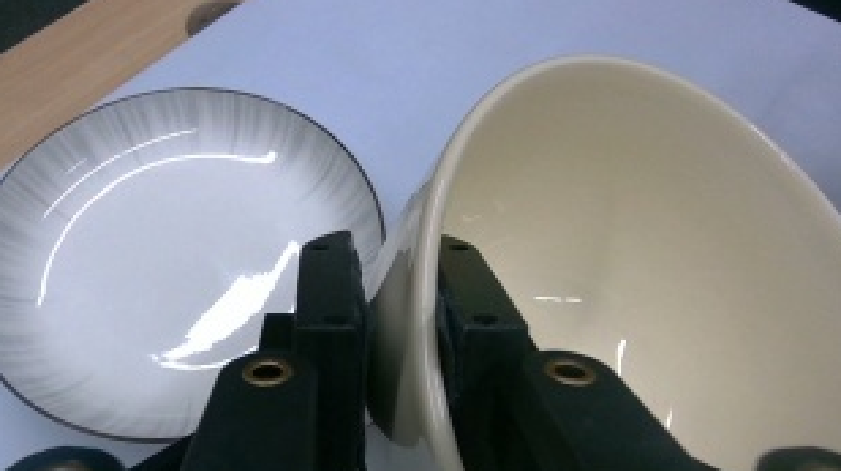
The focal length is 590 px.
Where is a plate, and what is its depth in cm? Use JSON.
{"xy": [161, 270], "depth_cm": 28.5}
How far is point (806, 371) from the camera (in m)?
0.128
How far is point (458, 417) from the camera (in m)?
0.079
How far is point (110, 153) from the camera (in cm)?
29.4
